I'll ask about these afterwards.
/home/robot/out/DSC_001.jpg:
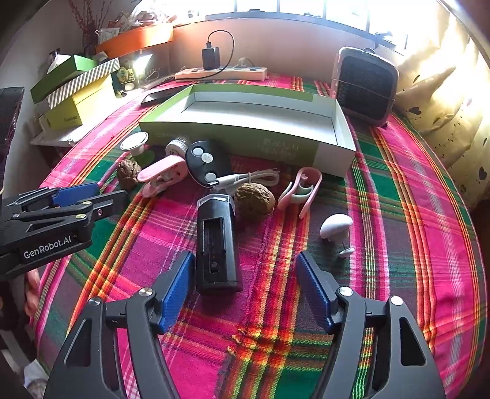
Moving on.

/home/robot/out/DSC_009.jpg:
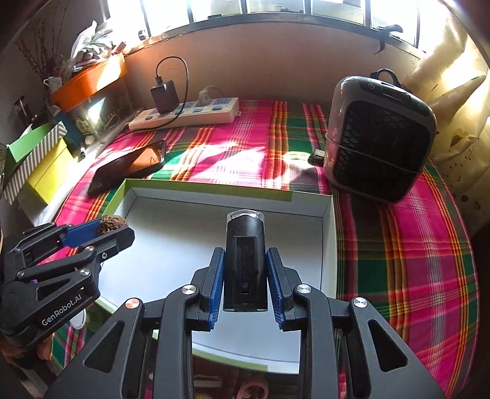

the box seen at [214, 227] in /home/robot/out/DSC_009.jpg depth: 0.191 m
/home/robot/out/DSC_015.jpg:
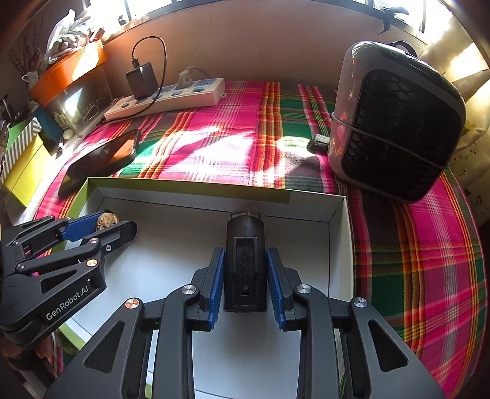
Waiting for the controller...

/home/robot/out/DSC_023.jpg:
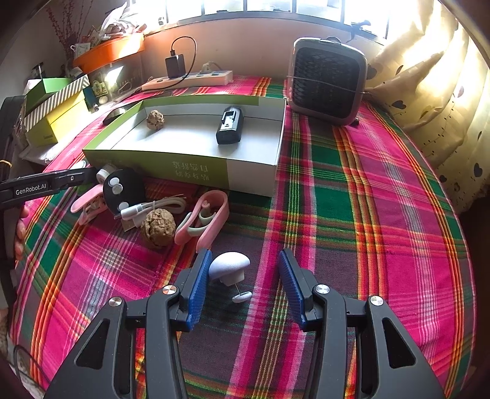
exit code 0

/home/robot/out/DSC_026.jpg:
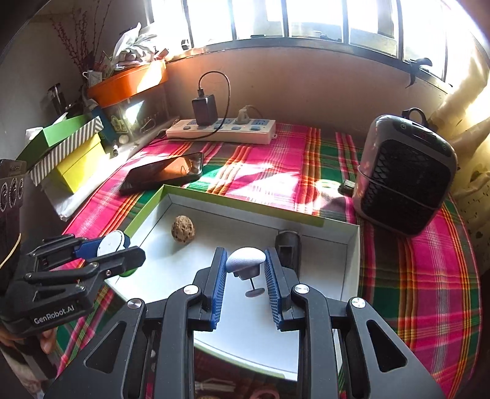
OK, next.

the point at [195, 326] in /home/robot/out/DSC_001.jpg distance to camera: 0.097 m
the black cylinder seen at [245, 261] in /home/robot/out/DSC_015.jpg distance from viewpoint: 0.107 m
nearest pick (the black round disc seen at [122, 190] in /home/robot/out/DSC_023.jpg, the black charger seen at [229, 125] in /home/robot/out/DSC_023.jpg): the black round disc
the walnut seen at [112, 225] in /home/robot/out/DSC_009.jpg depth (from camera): 0.135 m
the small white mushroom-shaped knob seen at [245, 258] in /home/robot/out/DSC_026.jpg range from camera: 0.104 m
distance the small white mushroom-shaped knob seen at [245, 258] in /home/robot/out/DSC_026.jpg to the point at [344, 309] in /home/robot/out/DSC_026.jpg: 0.061 m
